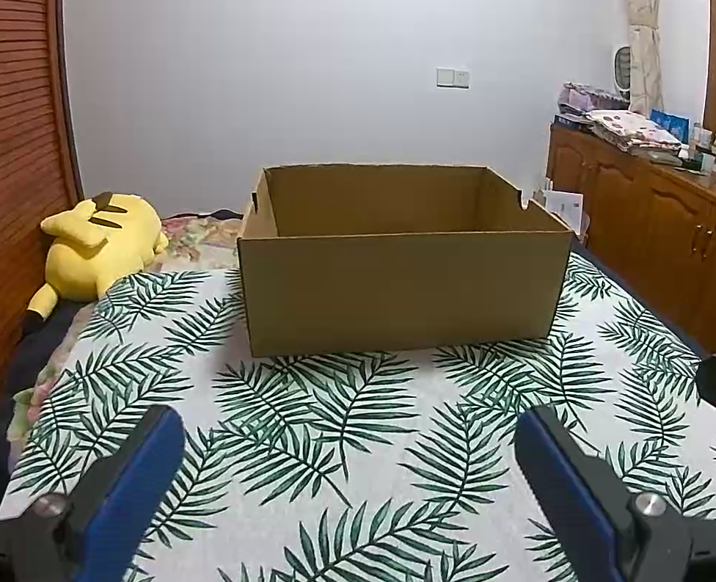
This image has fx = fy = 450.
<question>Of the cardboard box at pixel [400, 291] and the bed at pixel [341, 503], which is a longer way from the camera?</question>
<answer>Probably the cardboard box.</answer>
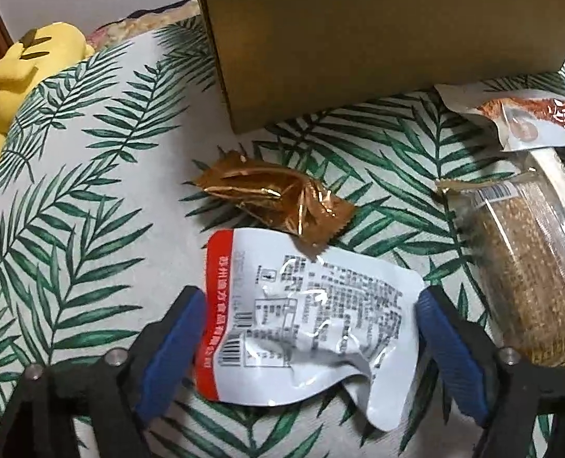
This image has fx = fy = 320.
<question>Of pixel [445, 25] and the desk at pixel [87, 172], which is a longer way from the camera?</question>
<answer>Probably the desk at pixel [87, 172].</answer>
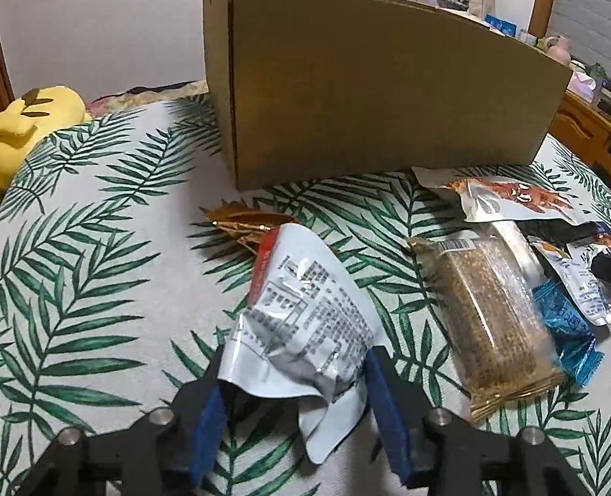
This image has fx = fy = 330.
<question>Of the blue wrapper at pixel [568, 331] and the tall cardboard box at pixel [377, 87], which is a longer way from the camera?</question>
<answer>Probably the tall cardboard box.</answer>
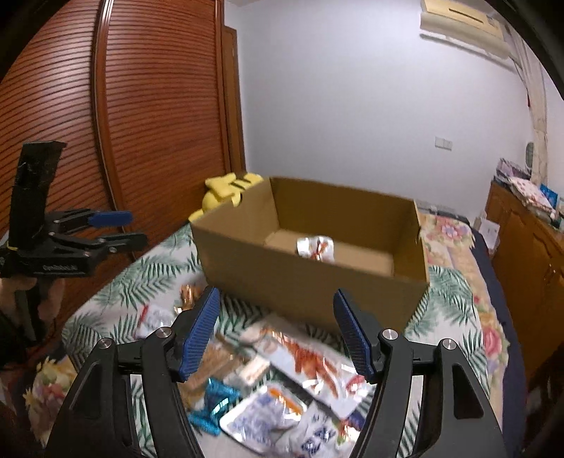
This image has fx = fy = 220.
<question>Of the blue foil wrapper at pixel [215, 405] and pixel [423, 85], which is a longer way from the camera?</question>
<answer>Probably pixel [423, 85].</answer>
